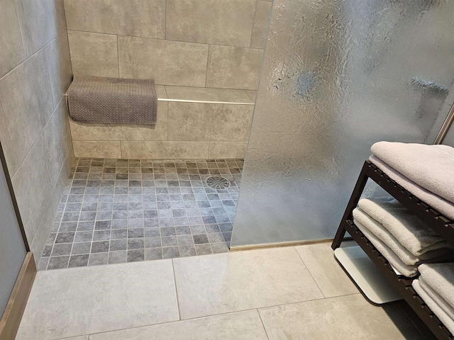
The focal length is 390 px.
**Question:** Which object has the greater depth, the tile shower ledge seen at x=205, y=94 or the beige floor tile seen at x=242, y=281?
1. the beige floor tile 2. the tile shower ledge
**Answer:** 2

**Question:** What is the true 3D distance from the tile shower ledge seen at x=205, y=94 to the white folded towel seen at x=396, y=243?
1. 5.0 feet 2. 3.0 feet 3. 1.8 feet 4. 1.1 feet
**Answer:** 1

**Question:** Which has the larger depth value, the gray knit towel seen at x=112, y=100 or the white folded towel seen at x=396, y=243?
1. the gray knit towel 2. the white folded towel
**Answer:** 1

